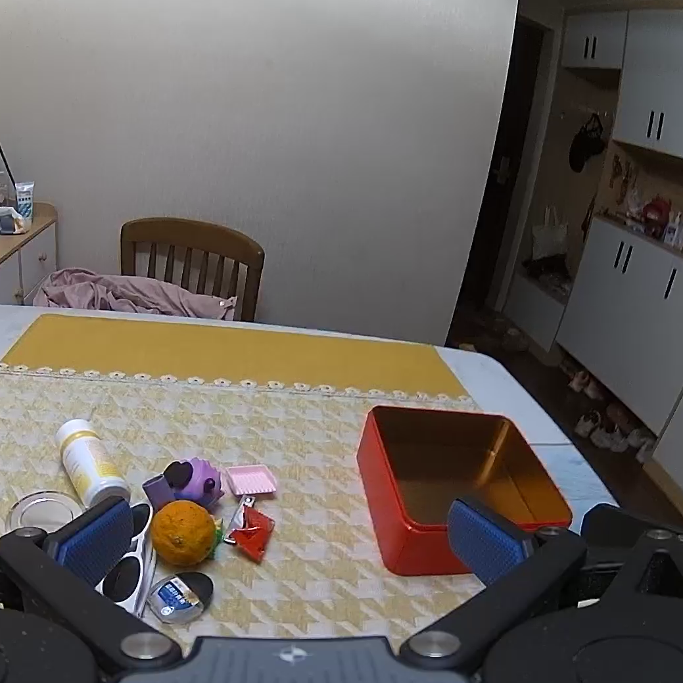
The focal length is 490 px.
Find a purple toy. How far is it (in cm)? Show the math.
Position in the image: (195, 480)
Endpoints: (184, 461), (209, 505)
Span in pixels = sqrt((209 - 184)^2 + (505 - 461)^2) = 51 px
True span: about 4.5 cm
Distance = focal length * true span / span in pixels = 490 * 4.5 / 51 = 43.2 cm
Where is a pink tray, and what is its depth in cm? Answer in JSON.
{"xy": [254, 480], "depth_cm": 48.9}
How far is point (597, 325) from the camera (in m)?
2.285
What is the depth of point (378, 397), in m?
0.673
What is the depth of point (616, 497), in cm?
170.4
